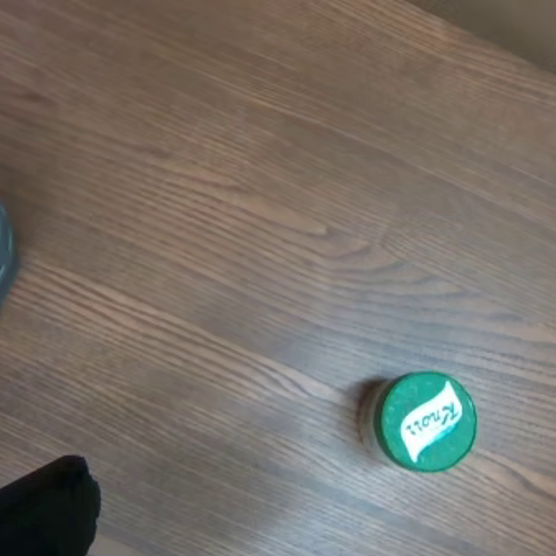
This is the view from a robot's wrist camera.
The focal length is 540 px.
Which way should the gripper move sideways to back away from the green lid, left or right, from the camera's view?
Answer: left
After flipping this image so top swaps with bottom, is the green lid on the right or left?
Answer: right
